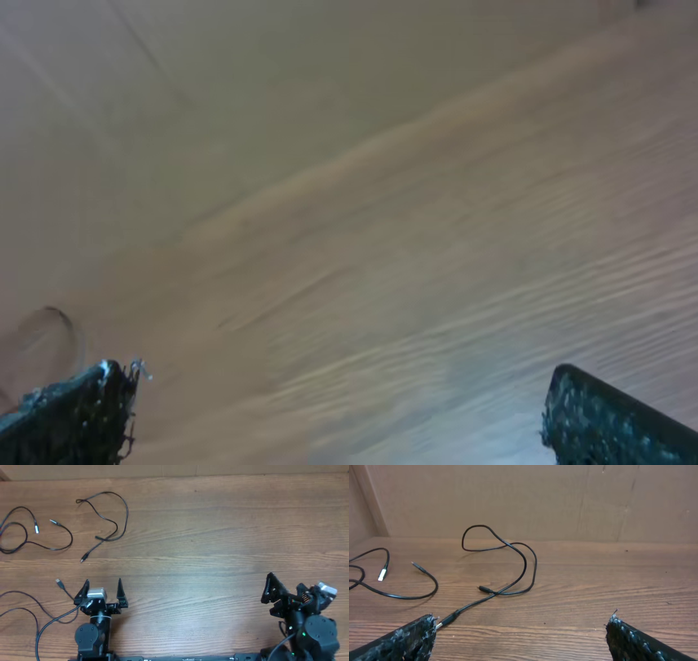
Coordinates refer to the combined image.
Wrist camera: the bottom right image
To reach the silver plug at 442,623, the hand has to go left.
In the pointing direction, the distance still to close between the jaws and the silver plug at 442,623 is 15.0 centimetres.
